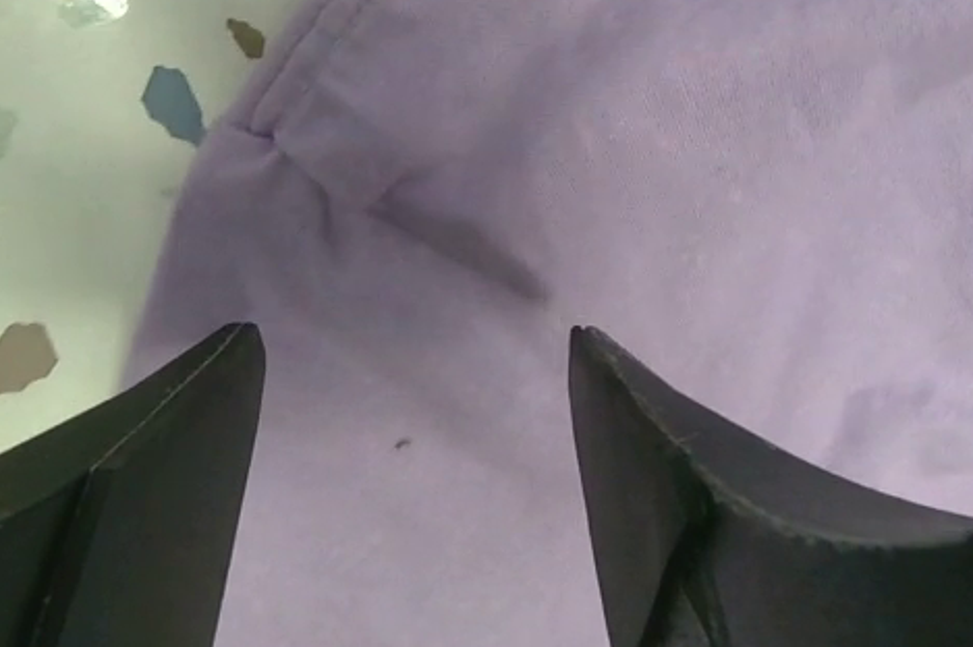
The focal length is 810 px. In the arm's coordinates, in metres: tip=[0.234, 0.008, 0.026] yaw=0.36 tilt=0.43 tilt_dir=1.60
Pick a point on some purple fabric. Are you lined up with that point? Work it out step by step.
Purple fabric: at (708, 65)
Spot straight below the gripper: (402, 288)
Error right in the picture ≈ 0.061 m
Error up in the picture ≈ 0.045 m
Picture right, in the arm's axes = (cos(yaw), sin(yaw)) = (cos(0.36), sin(0.36)) = (0.936, 0.352)
Picture up, in the arm's axes = (-sin(yaw), cos(yaw)) = (-0.352, 0.936)
Move = error right · picture right + error up · picture up = 0.061 · (0.936, 0.352) + 0.045 · (-0.352, 0.936) = (0.041, 0.064) m
New position = tip + move = (0.234, 0.008) + (0.041, 0.064) = (0.275, 0.072) m
Distance to move = √(0.041² + 0.064²) = 0.076 m
Lined up (within 0.02 m)? 0.076 ≥ 0.02, so no
